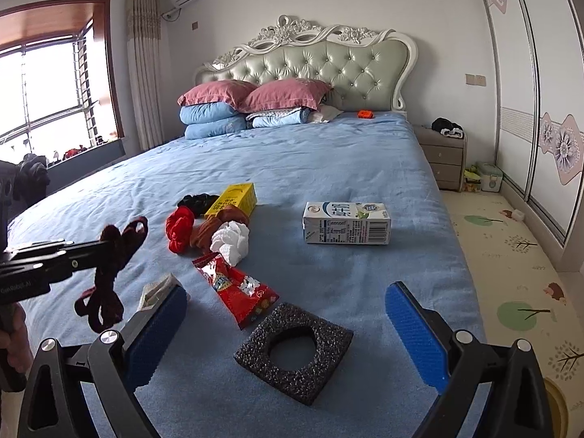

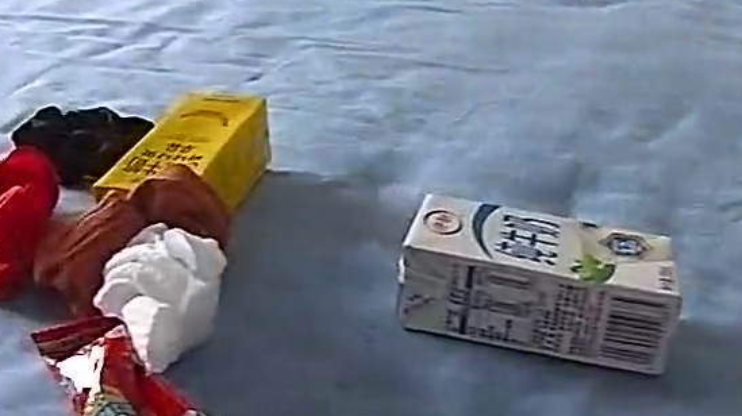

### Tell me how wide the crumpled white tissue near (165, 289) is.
1.7 in.

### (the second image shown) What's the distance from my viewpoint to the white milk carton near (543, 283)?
11.7 in.

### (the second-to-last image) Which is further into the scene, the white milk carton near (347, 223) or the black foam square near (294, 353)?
The white milk carton.

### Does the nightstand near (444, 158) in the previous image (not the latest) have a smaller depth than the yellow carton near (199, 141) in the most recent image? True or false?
False.

